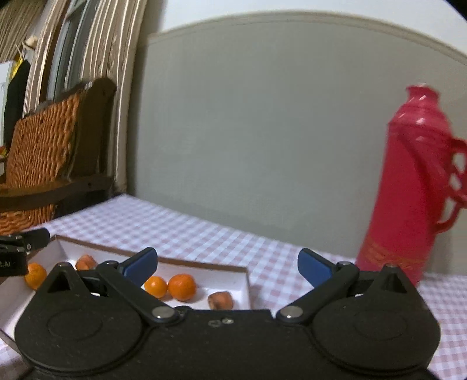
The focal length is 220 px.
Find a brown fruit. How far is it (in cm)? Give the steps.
Location: (219, 300)
Opposite edges: (207, 300), (233, 300)
Apparent size = 233 - 207 = 26 px
Actual size ≈ 3.1 cm
Depth = focal length · actual size / apparent size = 220 · 3.1 / 26 = 26.2 cm
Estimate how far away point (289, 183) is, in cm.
47.6
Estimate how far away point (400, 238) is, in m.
0.260
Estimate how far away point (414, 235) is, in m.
0.243
